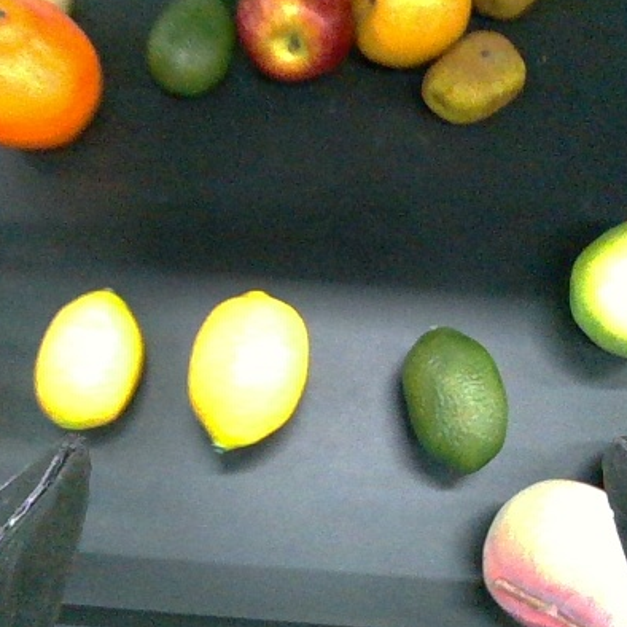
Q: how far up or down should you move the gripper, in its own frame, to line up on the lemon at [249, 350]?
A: 103 mm down
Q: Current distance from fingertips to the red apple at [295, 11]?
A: Roughly 372 mm
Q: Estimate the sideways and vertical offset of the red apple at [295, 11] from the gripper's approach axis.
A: 6 mm left / 37 mm up
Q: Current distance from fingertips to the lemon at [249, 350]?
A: Roughly 218 mm
